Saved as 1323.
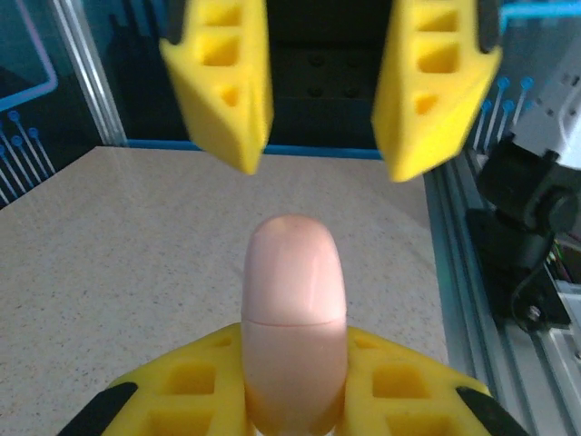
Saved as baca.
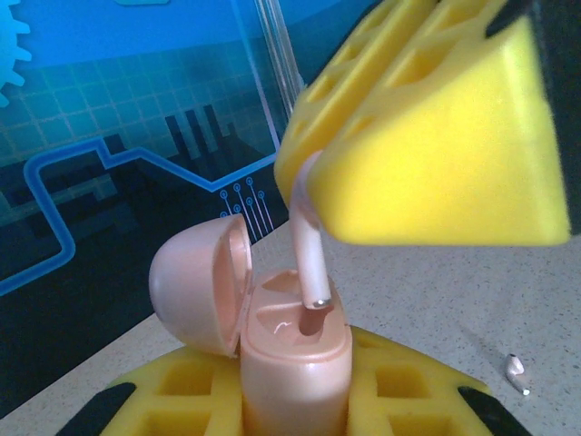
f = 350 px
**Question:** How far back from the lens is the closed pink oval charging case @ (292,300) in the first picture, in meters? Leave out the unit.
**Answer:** 0.059

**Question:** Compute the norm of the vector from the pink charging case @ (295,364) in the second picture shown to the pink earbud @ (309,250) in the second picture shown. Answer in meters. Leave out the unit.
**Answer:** 0.022

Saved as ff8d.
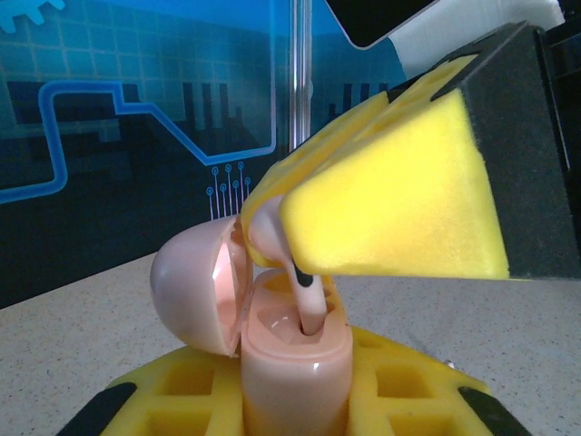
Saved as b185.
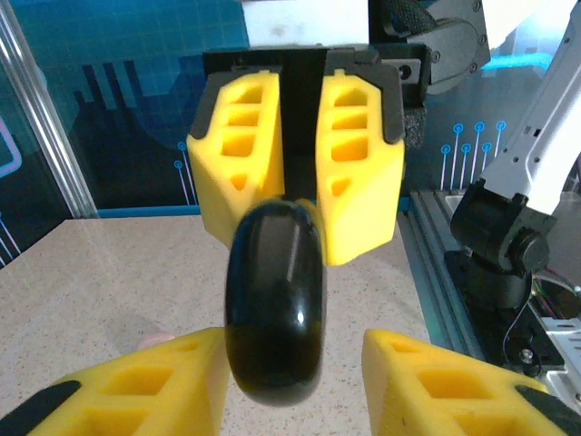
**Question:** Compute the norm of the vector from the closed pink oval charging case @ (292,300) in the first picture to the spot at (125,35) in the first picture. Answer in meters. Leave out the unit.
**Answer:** 0.814

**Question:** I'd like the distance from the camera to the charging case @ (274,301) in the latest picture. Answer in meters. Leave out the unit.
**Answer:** 0.064

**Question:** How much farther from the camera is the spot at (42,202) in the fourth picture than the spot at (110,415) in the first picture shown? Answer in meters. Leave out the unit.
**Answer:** 0.668

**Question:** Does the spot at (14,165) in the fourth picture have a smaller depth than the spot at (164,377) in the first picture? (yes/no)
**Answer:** no

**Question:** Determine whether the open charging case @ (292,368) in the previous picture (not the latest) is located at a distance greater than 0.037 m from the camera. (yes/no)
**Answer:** yes

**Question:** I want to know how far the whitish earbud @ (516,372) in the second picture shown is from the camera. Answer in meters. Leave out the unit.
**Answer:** 0.289

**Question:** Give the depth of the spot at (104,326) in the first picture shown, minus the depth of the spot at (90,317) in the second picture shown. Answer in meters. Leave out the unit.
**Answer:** -0.137

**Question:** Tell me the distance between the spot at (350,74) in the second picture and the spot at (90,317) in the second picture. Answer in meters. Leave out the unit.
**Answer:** 0.578

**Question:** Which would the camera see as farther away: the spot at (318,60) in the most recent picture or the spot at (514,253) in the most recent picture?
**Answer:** spot at (514,253) in the most recent picture

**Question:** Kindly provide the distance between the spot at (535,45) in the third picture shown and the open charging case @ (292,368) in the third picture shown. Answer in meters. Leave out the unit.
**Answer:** 0.080

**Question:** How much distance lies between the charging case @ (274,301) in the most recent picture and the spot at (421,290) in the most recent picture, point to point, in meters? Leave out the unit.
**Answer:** 0.460

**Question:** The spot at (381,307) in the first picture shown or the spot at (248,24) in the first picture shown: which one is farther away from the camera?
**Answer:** spot at (381,307) in the first picture shown

